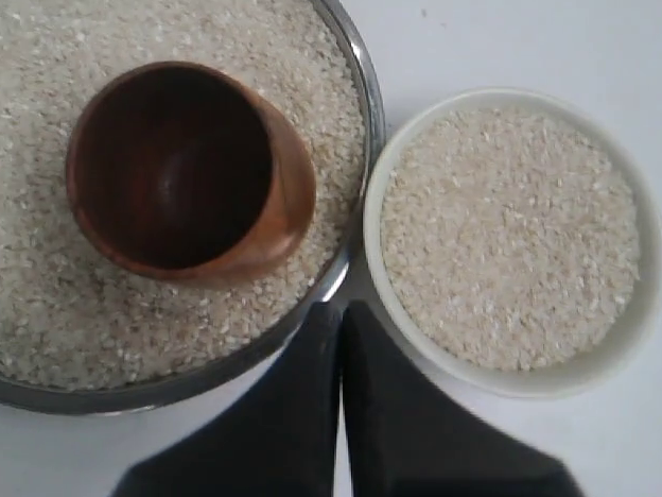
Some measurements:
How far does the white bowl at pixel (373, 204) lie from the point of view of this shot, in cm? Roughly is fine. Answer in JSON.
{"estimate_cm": 21}
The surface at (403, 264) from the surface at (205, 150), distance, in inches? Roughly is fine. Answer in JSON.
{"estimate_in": 4}
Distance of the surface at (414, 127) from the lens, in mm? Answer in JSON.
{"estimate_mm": 220}
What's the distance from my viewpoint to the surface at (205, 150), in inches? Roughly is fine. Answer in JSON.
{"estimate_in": 9}
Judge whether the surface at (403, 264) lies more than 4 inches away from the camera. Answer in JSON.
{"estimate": true}
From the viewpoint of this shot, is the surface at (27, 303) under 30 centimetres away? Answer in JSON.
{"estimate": true}
